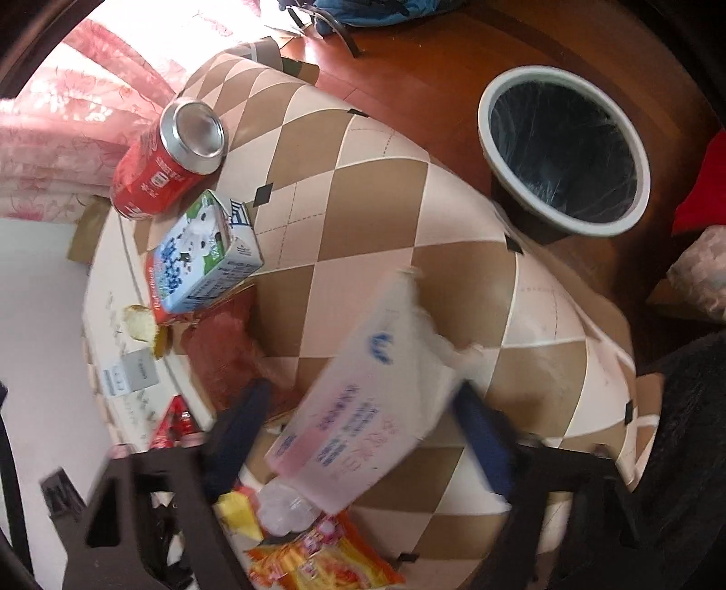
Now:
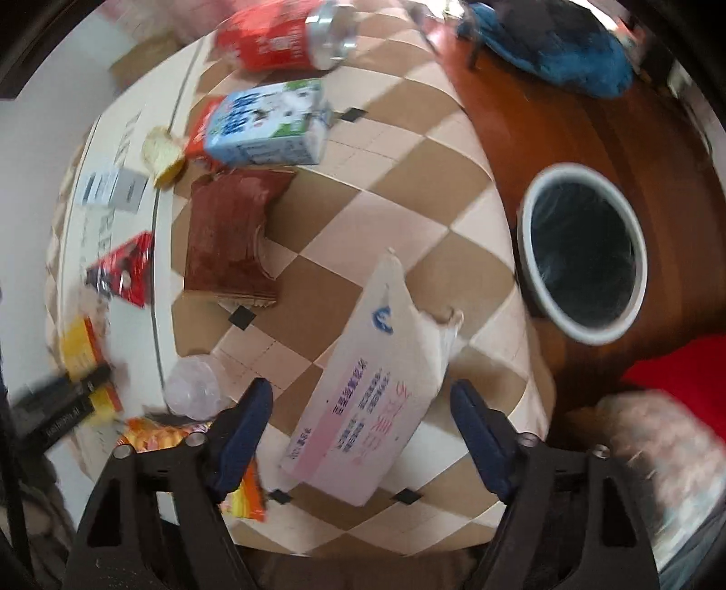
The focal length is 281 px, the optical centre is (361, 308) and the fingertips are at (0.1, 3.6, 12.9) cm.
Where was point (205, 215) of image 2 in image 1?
[205, 362]
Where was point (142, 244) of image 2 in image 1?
[177, 409]
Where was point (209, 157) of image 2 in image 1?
[177, 315]
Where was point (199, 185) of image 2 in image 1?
[188, 339]
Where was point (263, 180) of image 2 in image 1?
[231, 309]
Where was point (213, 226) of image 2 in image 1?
[214, 368]
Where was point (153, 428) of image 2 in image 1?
[271, 551]
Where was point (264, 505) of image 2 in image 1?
[398, 570]
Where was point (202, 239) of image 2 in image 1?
[213, 384]
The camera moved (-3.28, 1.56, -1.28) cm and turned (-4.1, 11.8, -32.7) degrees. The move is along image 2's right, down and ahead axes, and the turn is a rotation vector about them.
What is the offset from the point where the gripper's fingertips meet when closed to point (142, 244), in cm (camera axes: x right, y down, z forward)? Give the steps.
In image 1: (177, 409)
Lens distortion: noticeable, but triangulation still works here
With the camera's turn undone = (177, 409) rotated by (4.1, -11.8, 32.7) degrees = (58, 252)
Parallax in x = 58 − 142 = -84 px
Pixels from centre = 58 − 361 = -303 px
Depth = (focal length × move right − pixels from centre × move ahead) ÷ parallax = (281 × (-3.28) − (-303) × (-1.28)) ÷ (-84) = (-921.68 − 387.84) ÷ (-84) = -1309.52 ÷ (-84) = 15.6 cm
Right of the camera ≈ -16.2 cm
Down from the camera ≈ -4.7 cm
From the fingertips = (right, down, depth) − fingertips = (-16.2, -4.7, 15.6) − (0.1, 3.6, 12.9) = (-16.3, -8.3, 2.7) cm
Between the fingers? no
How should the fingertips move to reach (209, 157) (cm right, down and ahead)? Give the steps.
In image 1: (177, 315)
Lens distortion: noticeable, but triangulation still works here
With the camera's turn undone = (177, 315) rotated by (4.1, -11.8, 32.7) degrees = (118, 157)
Parallax in x = 118 − 209 = -91 px
Pixels from centre = 118 − 361 = -243 px
Depth = (focal length × move right − pixels from centre × move ahead) ÷ parallax = (281 × (-3.28) − (-243) × (-1.28)) ÷ (-91) = (-921.68 − 311.04) ÷ (-91) = -1232.72 ÷ (-91) = 13.5 cm
Right of the camera ≈ -9.3 cm
Down from the camera ≈ -9.2 cm
From the fingertips = (right, down, depth) − fingertips = (-9.3, -9.2, 13.5) − (0.1, 3.6, 12.9) = (-9.4, -12.8, 0.6) cm
Between the fingers? no
